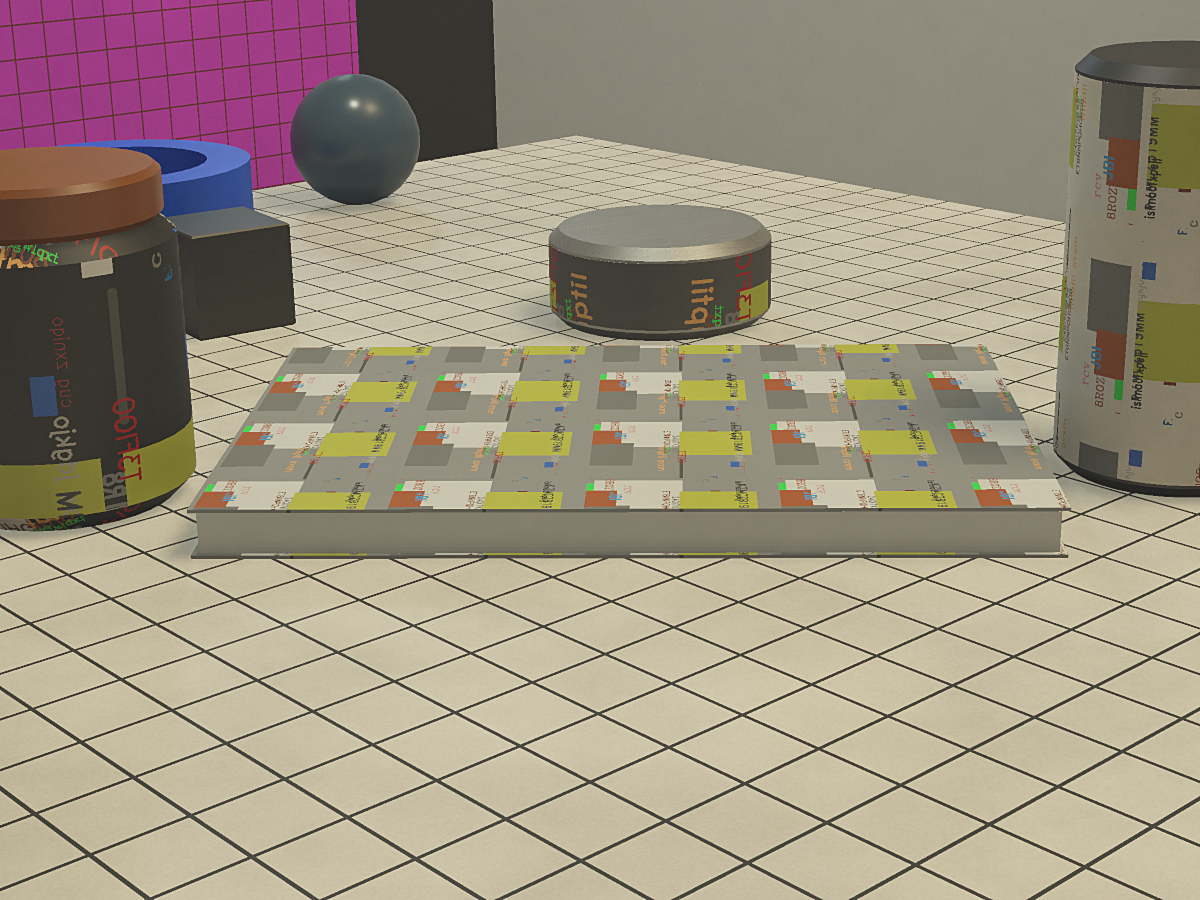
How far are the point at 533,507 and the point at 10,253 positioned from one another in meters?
0.155

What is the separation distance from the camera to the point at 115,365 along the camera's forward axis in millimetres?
559

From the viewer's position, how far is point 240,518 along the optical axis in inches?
21.53

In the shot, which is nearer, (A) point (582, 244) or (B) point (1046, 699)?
(B) point (1046, 699)

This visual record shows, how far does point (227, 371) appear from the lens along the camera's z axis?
721 millimetres

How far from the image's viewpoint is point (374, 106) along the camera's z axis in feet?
3.144

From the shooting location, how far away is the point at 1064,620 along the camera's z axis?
19.74 inches

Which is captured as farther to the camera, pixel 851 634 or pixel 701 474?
pixel 701 474

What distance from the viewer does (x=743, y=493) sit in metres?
0.550

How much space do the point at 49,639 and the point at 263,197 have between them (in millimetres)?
542

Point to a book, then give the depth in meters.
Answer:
(633,456), 0.581 meters

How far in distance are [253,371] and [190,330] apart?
5.6 centimetres

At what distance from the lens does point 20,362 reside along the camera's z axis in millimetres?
550

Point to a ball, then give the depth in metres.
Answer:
(354, 139), 0.954 metres

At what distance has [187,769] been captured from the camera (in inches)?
17.08

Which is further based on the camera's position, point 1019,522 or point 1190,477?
point 1190,477

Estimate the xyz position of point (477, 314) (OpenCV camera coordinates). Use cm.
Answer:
(-4.8, -5.3, 79.0)

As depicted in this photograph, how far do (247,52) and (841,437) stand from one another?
30.62 inches

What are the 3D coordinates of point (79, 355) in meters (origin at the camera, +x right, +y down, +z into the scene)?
(-0.142, -0.026, 0.553)
